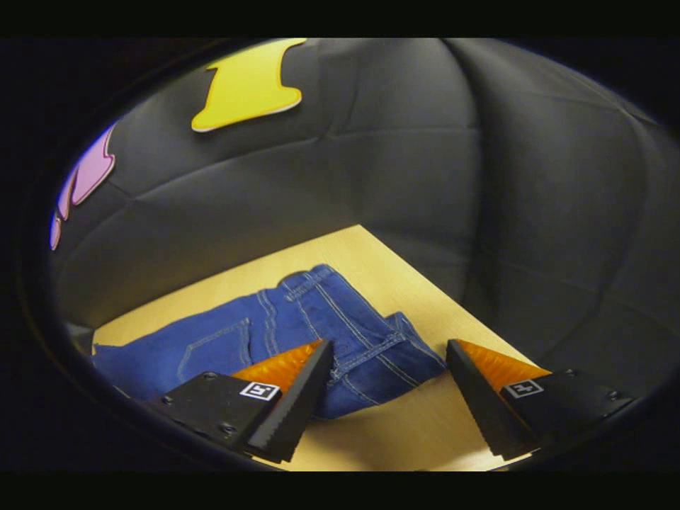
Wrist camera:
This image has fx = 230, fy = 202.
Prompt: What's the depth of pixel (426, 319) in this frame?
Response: approximately 190 mm

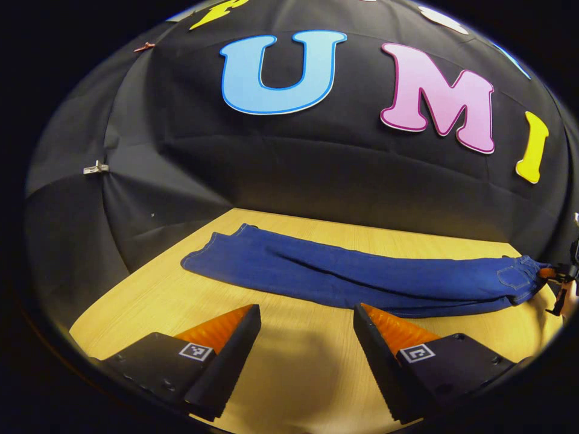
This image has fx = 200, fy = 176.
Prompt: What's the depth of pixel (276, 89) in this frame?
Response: approximately 367 mm

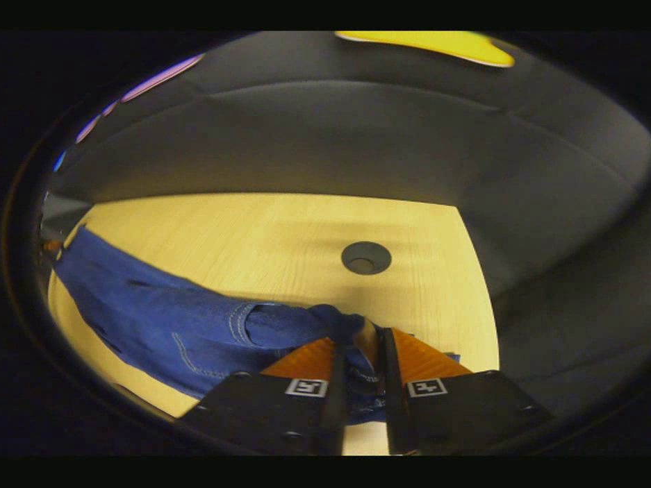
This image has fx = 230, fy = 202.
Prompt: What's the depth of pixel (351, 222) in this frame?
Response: approximately 269 mm

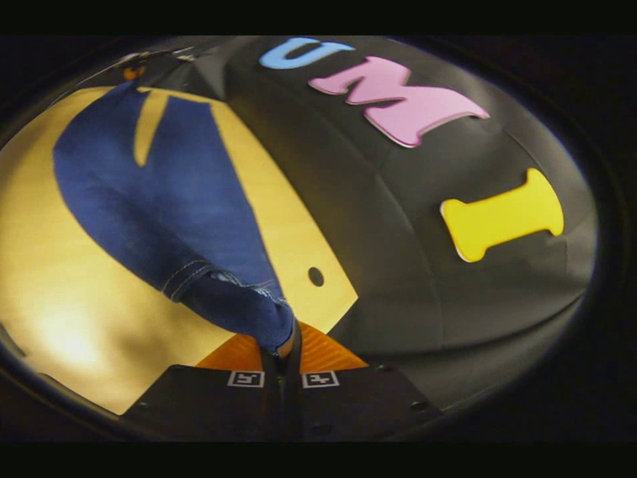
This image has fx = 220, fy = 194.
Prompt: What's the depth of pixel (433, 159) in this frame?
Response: approximately 328 mm

